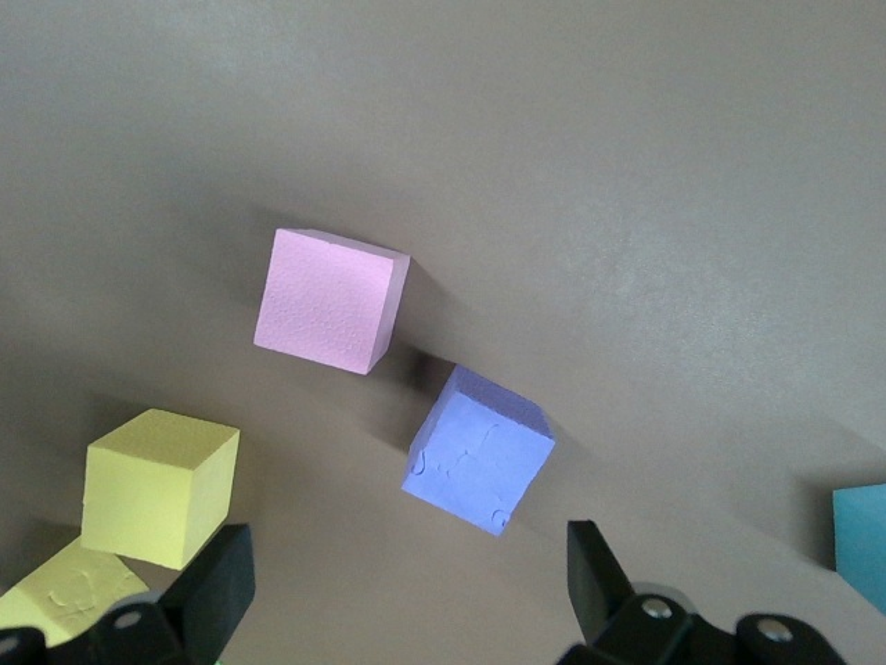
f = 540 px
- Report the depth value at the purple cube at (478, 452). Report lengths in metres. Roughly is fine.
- It's about 0.28 metres away.
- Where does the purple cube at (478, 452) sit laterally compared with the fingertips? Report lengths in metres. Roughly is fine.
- For the purple cube at (478, 452): 0.03 metres to the right.
